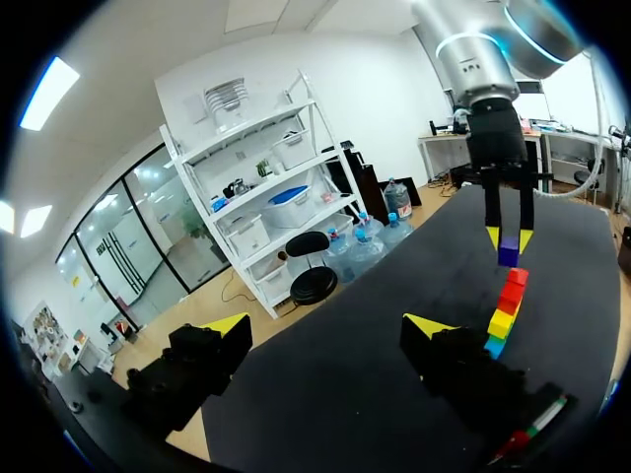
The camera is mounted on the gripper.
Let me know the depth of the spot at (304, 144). 141.4 cm
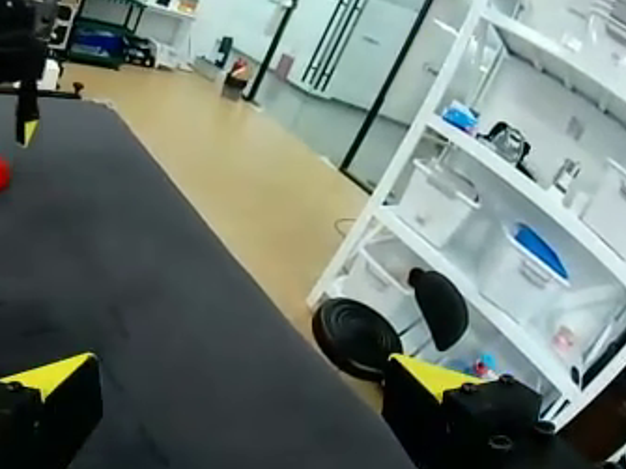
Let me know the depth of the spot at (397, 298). 150.2 cm
